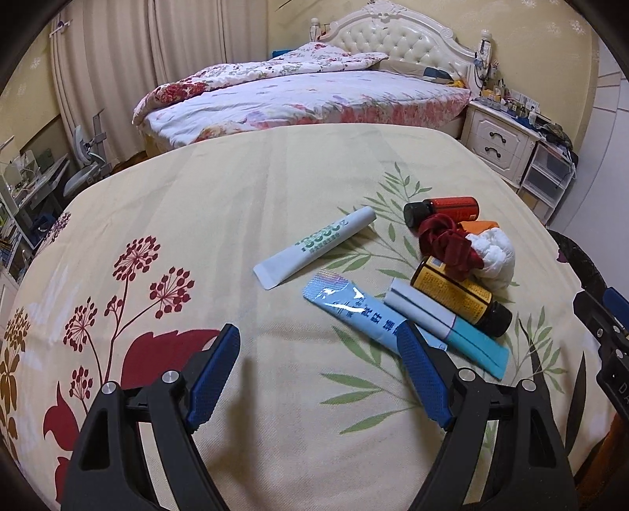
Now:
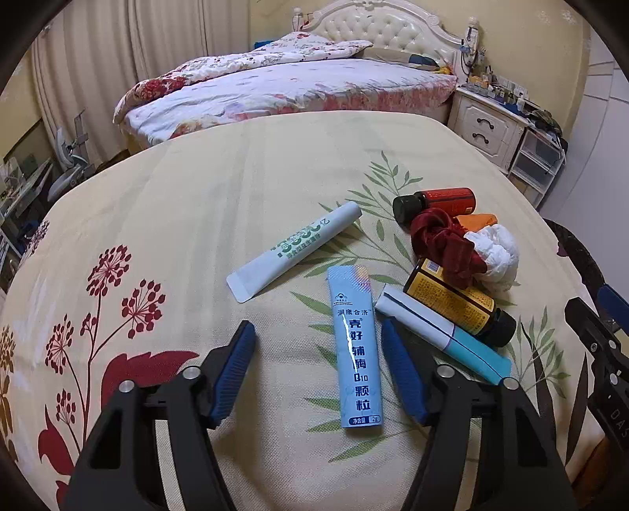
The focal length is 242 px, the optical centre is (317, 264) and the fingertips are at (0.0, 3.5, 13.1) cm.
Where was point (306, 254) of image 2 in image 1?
[326, 250]
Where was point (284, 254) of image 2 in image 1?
[307, 249]
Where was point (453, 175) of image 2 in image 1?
[460, 185]
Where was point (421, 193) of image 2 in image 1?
[429, 200]
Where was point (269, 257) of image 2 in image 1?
[293, 251]
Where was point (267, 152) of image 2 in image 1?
[289, 159]
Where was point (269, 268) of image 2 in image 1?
[294, 260]
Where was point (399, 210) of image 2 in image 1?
[409, 215]
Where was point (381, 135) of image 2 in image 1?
[394, 147]
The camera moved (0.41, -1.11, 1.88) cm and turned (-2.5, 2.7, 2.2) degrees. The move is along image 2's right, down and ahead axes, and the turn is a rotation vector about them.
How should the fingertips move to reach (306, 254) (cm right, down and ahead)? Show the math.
Same point in image 1: (326, 250)
Lens distortion: small
Corrected for the turn = (326, 250) rotated by (2.5, -2.7, -2.2) degrees = (314, 239)
Parallax in y = 239 - 254 = -15 px
Pixels from centre = 239 - 264 = -25 px
Depth = (focal length × move down - pixels from centre × move ahead) / parallax = (242 × (-1.11) - (-25) × 1.88) / (-15) = (-268.62 - (-47)) / (-15) = -221.62 / (-15) = 14.8 cm
Right of the camera = (x - centre x) × depth / focal length = (306 - 317) × 14.8 / 242 = -0.7 cm
Down from the camera = (y - centre y) × depth / focal length = (254 - 264) × 14.8 / 242 = -0.6 cm
Offset = (right, down, depth) - fingertips = (-0.7, -0.6, 14.8) - (0.0, 3.5, 13.1) = (-0.7, -4.1, 1.7) cm
Between the fingers? no
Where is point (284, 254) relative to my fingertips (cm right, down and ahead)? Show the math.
Same point in image 1: (307, 249)
Lens distortion: small
Corrected for the turn = (307, 249) rotated by (2.5, -2.7, -2.2) degrees = (295, 239)
Parallax in y = 239 - 254 = -15 px
Pixels from centre = 239 - 264 = -25 px
Depth = (focal length × move down - pixels from centre × move ahead) / parallax = (242 × (-1.11) - (-25) × 1.88) / (-15) = (-268.62 - (-47)) / (-15) = -221.62 / (-15) = 14.8 cm
Right of the camera = (x - centre x) × depth / focal length = (284 - 317) × 14.8 / 242 = -2.0 cm
Down from the camera = (y - centre y) × depth / focal length = (254 - 264) × 14.8 / 242 = -0.6 cm
Offset = (right, down, depth) - fingertips = (-2.0, -0.6, 14.8) - (0.0, 3.5, 13.1) = (-2.0, -4.1, 1.7) cm
Between the fingers? no
